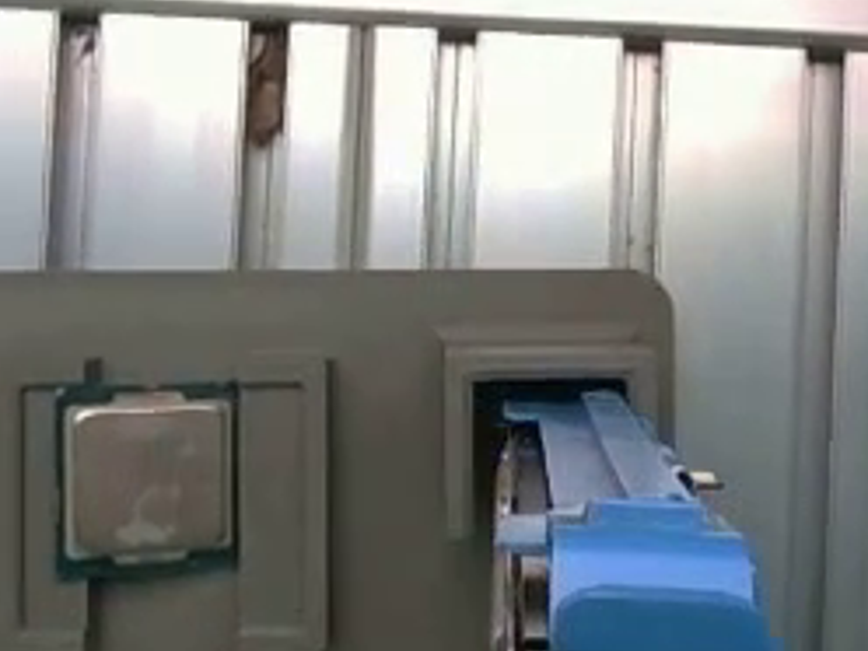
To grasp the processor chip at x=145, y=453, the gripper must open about 0.032 m.
